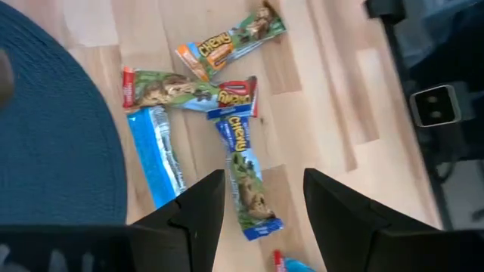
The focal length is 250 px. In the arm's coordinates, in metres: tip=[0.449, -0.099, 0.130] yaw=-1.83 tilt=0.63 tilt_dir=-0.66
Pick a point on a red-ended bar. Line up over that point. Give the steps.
Red-ended bar: at (170, 87)
Spot straight below the gripper: (218, 188)
Offset right in the image ≈ -0.048 m
Offset up in the image ≈ 0.086 m
Image right, in the arm's axes = (cos(yaw), sin(yaw)) = (cos(-1.83), sin(-1.83)) = (-0.256, -0.967)
Image up, in the arm's axes = (-sin(yaw), cos(yaw)) = (0.967, -0.256)
Move = offset right × image right + offset up × image up = -0.048 × (-0.256, -0.967) + 0.086 × (0.967, -0.256) = (0.095, 0.024) m
New position = tip + move = (0.449, -0.099) + (0.095, 0.024) = (0.544, -0.075) m
Distance to move = √(0.095² + 0.024²) = 0.098 m
Lined up before moving (within 0.02 m)? 0.098 ≥ 0.02, so no
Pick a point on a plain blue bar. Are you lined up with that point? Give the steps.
Plain blue bar: at (157, 154)
Spot straight below the gripper: (218, 188)
Offset right in the image ≈ -0.055 m
Offset up in the image ≈ 0.027 m
Image right, in the arm's axes = (cos(yaw), sin(yaw)) = (cos(-1.83), sin(-1.83)) = (-0.256, -0.967)
Image up, in the arm's axes = (-sin(yaw), cos(yaw)) = (0.967, -0.256)
Move = offset right × image right + offset up × image up = -0.055 × (-0.256, -0.967) + 0.027 × (0.967, -0.256) = (0.040, 0.046) m
New position = tip + move = (0.449, -0.099) + (0.040, 0.046) = (0.489, -0.053) m
Distance to move = √(0.040² + 0.046²) = 0.061 m
Lined up (within 0.02 m)? 0.061 ≥ 0.02, so no
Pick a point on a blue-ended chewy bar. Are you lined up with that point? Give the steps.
Blue-ended chewy bar: at (249, 181)
Spot straight below the gripper: (218, 188)
Offset right in the image ≈ 0.025 m
Offset up in the image ≈ 0.006 m
Image right, in the arm's axes = (cos(yaw), sin(yaw)) = (cos(-1.83), sin(-1.83)) = (-0.256, -0.967)
Image up, in the arm's axes = (-sin(yaw), cos(yaw)) = (0.967, -0.256)
Move = offset right × image right + offset up × image up = 0.025 × (-0.256, -0.967) + 0.006 × (0.967, -0.256) = (-0.001, -0.026) m
New position = tip + move = (0.449, -0.099) + (-0.001, -0.026) = (0.448, -0.125) m
Distance to move = √((-0.001)² + (-0.026)²) = 0.026 m
Lined up (within 0.02 m)? 0.026 ≥ 0.02, so no
